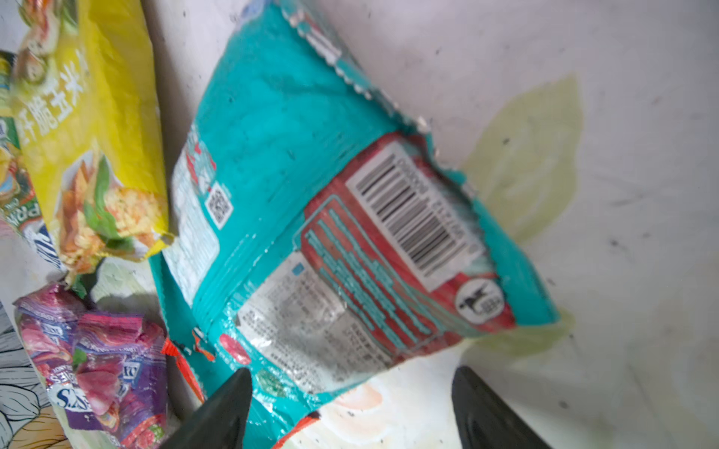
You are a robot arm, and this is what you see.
Operator: Moving the teal packet at (x=338, y=262) horizontally to reach the yellow packet at (x=83, y=98): right or left?
Robot: Left.
Operator: Tell me whether the teal packet at (x=338, y=262) needs to go down or up in the image to reach the yellow packet at (x=83, y=98).
Robot: Up.
Operator: Does moving the teal packet at (x=338, y=262) to where the yellow packet at (x=83, y=98) is mean moving it farther from the camera or closer to the camera?
Robot: Farther.
